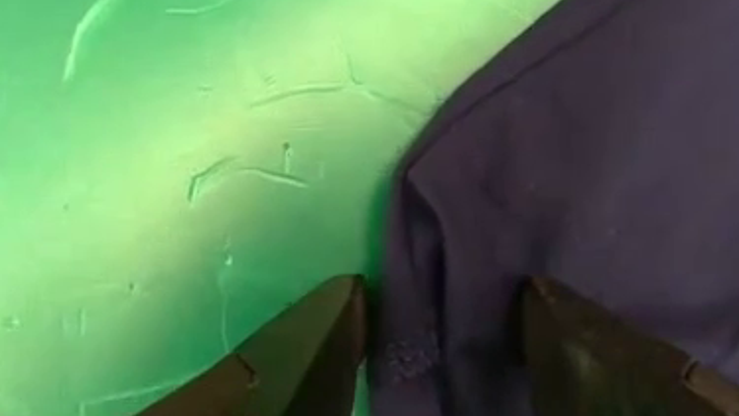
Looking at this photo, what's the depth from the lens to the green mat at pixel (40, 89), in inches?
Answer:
Around 3.7 inches.
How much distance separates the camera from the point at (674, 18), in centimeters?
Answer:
Depth: 10.4 centimeters.
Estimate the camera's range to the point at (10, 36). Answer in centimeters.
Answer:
It's roughly 9.4 centimeters from the lens.
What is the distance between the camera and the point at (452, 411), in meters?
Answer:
0.102 meters, roughly.
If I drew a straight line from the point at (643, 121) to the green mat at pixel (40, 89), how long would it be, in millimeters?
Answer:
Straight line: 95 millimeters.
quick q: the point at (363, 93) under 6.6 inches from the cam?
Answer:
Yes.
